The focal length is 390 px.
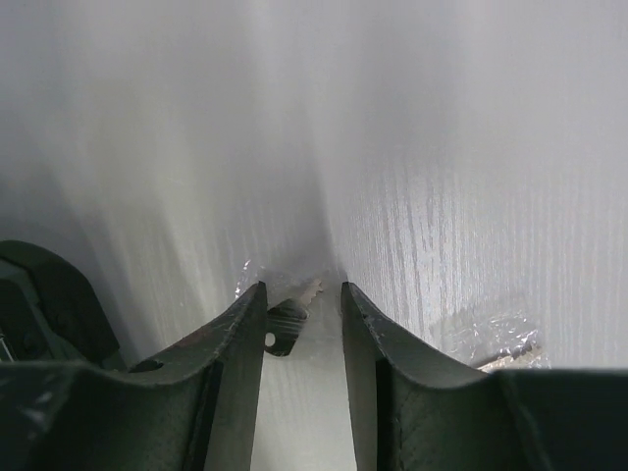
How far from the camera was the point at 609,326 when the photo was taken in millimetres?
156

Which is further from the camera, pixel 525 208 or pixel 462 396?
pixel 525 208

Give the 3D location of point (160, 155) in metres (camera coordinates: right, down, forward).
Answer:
(-0.057, -0.031, 0.143)

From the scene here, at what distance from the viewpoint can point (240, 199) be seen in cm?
14.6

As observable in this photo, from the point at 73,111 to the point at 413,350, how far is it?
14.3 cm

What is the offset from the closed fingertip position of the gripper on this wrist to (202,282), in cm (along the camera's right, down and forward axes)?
(-4.0, -0.3, 0.2)

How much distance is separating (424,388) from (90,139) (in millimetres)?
146

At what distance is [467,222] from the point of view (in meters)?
0.148

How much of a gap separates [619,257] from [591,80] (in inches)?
2.73

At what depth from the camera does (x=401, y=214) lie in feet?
0.484

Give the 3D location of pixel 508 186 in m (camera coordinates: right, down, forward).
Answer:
(0.074, -0.020, 0.146)

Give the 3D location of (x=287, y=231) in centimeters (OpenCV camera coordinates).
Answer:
(-1.0, -0.3, 14.8)

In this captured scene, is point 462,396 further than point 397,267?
No

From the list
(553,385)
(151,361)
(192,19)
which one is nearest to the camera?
(553,385)

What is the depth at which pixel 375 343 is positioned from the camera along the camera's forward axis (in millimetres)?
88

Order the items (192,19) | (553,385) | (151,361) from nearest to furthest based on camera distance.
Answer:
(553,385), (151,361), (192,19)

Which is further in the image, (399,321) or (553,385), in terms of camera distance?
(399,321)

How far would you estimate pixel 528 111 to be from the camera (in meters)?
0.142

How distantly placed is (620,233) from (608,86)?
0.056 metres

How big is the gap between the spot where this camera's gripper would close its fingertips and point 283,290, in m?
0.009

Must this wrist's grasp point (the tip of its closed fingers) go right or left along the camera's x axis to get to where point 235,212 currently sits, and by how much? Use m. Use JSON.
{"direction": "left", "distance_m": 0.026}

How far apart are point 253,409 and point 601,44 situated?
0.174 meters

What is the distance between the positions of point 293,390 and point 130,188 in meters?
0.103

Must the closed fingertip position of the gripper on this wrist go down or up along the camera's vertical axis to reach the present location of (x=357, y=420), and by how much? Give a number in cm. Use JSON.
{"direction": "down", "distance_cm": 3.0}

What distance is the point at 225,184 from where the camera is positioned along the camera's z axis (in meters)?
0.145

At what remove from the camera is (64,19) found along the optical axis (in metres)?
0.135

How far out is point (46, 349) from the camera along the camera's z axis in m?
0.113
